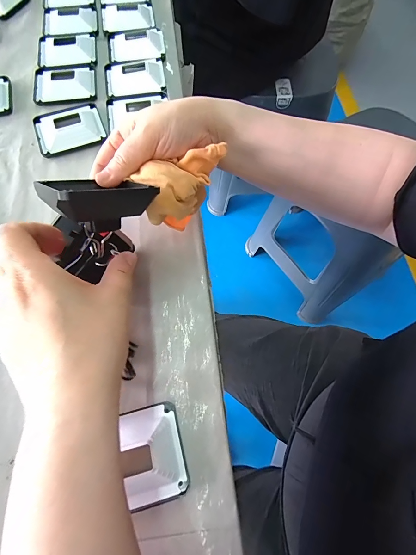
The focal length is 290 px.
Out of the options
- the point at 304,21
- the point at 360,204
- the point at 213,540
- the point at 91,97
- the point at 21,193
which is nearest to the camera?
the point at 213,540

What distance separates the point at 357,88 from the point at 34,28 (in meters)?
1.812

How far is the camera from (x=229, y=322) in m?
0.514

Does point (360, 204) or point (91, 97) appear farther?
point (91, 97)

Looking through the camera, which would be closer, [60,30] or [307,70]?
[60,30]

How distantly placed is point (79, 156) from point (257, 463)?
0.895 m

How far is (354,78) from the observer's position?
1601 mm

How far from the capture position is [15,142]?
352 mm

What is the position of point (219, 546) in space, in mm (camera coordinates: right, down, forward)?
(9, 197, 219)

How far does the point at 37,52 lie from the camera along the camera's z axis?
40.9 cm

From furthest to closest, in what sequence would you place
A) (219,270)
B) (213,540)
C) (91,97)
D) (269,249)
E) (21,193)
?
(219,270) > (269,249) > (91,97) > (21,193) > (213,540)

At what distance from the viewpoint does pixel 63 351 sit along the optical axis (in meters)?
0.146

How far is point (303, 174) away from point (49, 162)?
11.44 inches

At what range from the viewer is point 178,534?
220mm

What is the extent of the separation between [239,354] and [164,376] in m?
0.221

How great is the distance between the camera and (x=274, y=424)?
457mm

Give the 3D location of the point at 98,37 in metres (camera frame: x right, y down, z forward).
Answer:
(-0.165, -0.362, 0.427)

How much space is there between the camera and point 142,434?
0.232 metres

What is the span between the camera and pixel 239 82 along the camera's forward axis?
2.452 feet

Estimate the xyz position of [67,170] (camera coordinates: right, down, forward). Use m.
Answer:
(-0.167, -0.127, 0.339)

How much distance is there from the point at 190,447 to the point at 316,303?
0.772m

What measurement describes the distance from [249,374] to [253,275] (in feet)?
2.266
